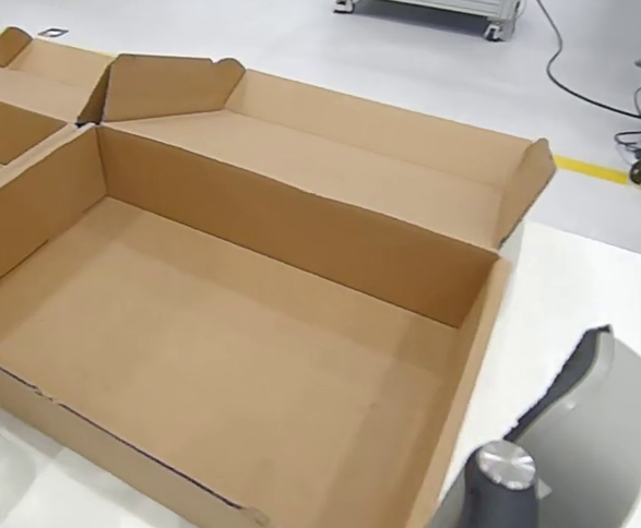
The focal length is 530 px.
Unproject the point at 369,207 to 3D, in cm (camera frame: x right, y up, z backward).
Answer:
(2.9, 3.7, -36.1)

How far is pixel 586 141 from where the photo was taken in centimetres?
205.1

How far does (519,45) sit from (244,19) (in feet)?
4.64

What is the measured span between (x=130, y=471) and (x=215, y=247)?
0.20 m

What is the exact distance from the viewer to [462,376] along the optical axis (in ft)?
0.86

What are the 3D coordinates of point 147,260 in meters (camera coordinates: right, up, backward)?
(-0.137, 0.004, -0.394)

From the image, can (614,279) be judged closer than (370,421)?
No

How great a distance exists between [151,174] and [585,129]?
2093mm

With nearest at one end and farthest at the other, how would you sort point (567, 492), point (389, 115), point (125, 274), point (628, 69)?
1. point (567, 492)
2. point (125, 274)
3. point (389, 115)
4. point (628, 69)

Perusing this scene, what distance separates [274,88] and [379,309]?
0.32 m

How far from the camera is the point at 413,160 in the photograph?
554 mm

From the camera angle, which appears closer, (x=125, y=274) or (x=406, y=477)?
(x=406, y=477)

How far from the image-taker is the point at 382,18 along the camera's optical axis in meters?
3.05

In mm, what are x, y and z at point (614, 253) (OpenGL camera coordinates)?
(246, 8, -479)

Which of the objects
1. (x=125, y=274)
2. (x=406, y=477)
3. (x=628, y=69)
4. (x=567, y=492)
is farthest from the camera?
(x=628, y=69)

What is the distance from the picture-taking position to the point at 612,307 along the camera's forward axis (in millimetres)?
427

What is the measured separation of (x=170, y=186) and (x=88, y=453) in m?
0.23

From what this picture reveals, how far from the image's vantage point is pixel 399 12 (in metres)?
3.12

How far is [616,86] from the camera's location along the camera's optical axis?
245.5 cm

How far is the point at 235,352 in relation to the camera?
1.116 feet

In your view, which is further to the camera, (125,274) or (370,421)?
(125,274)

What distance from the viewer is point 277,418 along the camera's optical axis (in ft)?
1.01

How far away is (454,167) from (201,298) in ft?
1.00
